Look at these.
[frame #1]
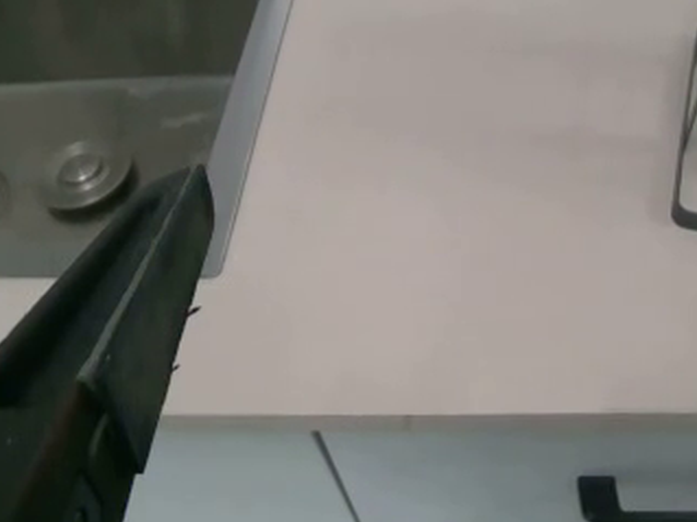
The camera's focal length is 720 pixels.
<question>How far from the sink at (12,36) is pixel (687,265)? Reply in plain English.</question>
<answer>A string stretched from pixel (687,265) to the sink at (12,36) would measure 604 millimeters.</answer>
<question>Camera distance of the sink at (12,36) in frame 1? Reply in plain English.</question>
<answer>The sink at (12,36) in frame 1 lies at roughly 658 millimeters from the camera.</answer>
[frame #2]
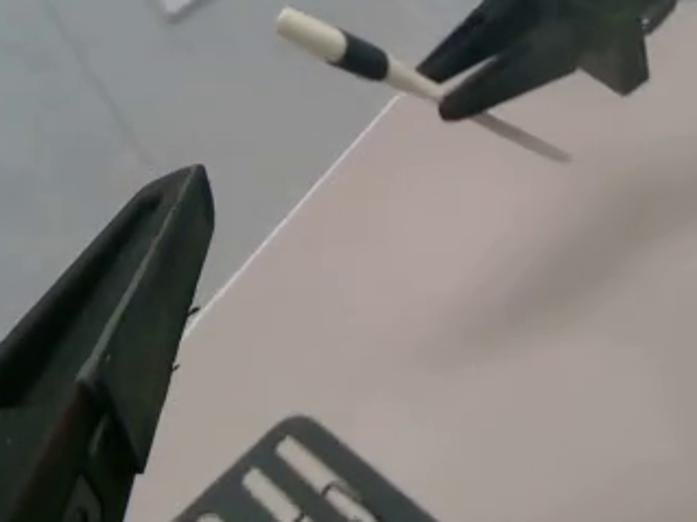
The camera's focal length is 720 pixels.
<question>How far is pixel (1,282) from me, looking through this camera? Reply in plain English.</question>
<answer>Pixel (1,282) lies at roughly 616 millimeters from the camera.</answer>
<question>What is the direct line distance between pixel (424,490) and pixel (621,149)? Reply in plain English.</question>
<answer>distance from pixel (424,490) to pixel (621,149) is roughly 458 millimeters</answer>
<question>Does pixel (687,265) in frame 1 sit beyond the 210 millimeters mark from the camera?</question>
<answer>Yes.</answer>
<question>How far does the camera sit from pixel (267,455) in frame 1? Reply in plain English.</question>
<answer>Pixel (267,455) in frame 1 appears at a camera distance of 370 millimeters.</answer>
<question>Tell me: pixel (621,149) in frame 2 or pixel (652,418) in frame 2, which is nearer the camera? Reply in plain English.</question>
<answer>Comparing pixel (621,149) in frame 2 with pixel (652,418) in frame 2, the nearer to the camera is pixel (652,418) in frame 2.</answer>
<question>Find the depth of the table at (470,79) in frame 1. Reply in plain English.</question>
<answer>The distance between the lens and the table at (470,79) in frame 1 is 400 millimeters.</answer>
